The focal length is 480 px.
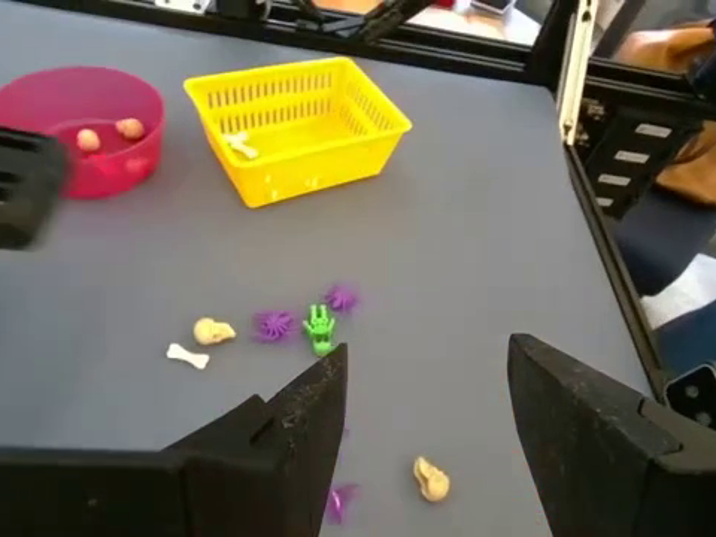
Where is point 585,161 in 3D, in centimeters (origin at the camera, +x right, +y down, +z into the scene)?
(31.5, -14.8, 65.8)

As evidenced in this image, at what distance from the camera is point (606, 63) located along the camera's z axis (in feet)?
2.031

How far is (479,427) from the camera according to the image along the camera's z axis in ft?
0.985

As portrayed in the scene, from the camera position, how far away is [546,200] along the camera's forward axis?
45.2 centimetres

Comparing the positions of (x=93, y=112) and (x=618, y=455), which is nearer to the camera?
(x=618, y=455)

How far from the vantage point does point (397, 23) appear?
1.761 ft

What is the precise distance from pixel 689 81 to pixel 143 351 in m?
0.720

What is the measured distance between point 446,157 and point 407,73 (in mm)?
144

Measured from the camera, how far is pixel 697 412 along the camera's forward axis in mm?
296

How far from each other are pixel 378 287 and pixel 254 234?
102 mm

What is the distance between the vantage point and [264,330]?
0.317 meters

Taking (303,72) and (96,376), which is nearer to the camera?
(96,376)

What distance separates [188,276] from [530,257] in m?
0.270

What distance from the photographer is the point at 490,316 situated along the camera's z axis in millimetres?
356

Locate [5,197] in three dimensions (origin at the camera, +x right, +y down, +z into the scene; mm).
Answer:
(-128, -26, 178)

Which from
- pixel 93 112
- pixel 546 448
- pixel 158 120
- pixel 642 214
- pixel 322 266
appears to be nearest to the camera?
pixel 546 448

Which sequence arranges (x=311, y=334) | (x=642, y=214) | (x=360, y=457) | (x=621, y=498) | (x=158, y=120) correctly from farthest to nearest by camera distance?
(x=642, y=214) → (x=158, y=120) → (x=311, y=334) → (x=360, y=457) → (x=621, y=498)

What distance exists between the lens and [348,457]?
0.908 feet

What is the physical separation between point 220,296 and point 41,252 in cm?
12.4

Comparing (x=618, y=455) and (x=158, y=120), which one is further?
(x=158, y=120)

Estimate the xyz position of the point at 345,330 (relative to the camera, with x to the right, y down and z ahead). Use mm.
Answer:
(-8, 42, 329)

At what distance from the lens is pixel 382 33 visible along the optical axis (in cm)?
54.6

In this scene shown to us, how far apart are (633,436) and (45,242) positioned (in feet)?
1.227
